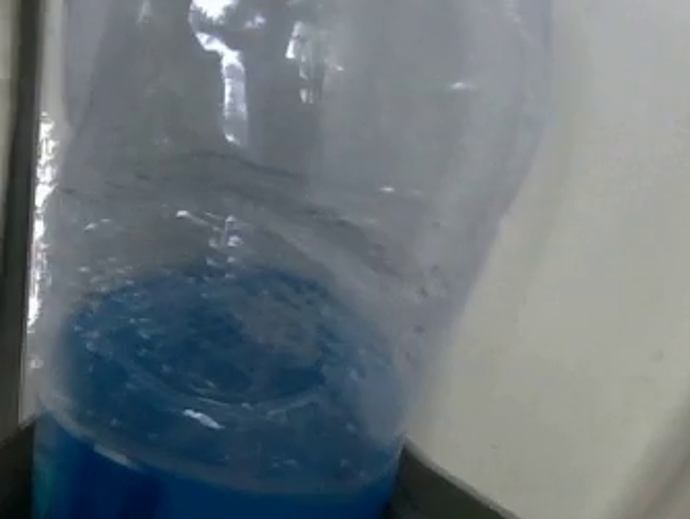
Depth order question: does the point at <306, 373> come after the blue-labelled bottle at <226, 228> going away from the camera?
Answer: no
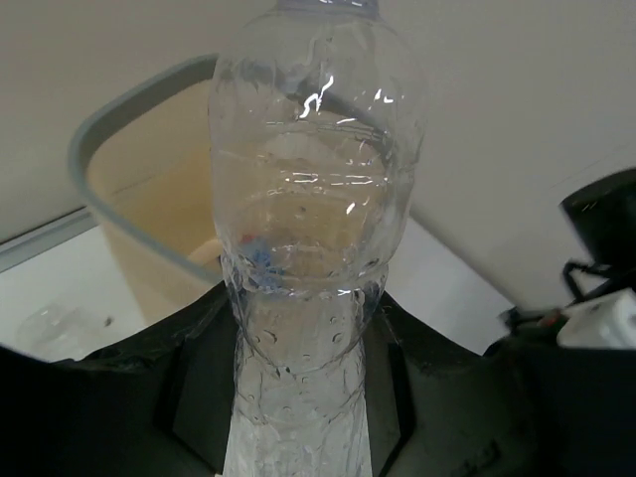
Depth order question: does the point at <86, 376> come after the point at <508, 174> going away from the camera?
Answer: no
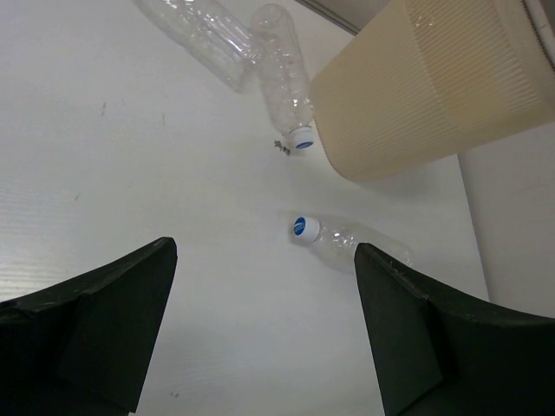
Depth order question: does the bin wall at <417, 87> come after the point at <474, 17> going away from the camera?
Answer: yes
